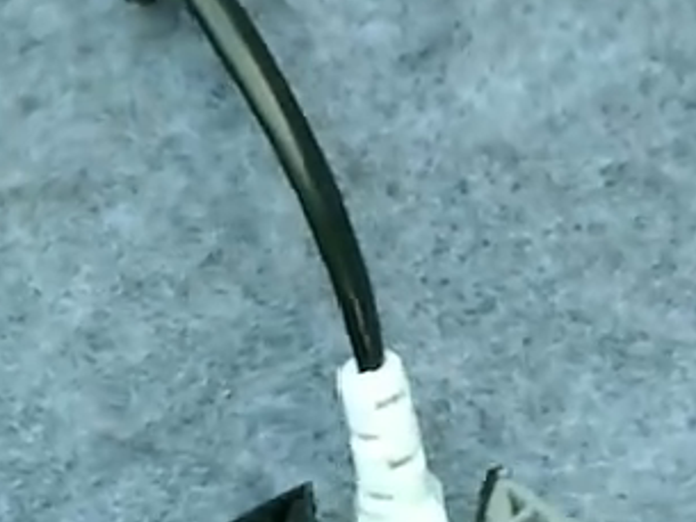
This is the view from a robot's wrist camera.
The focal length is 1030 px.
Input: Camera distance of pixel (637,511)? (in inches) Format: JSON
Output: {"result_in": 4.9}
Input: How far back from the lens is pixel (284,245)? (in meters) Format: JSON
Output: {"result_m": 0.126}
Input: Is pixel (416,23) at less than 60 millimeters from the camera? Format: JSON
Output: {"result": false}
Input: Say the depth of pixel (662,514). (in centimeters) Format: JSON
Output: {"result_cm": 12.5}
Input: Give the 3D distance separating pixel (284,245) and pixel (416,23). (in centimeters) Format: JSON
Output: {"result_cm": 3.0}
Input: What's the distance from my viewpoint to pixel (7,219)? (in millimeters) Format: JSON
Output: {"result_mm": 129}
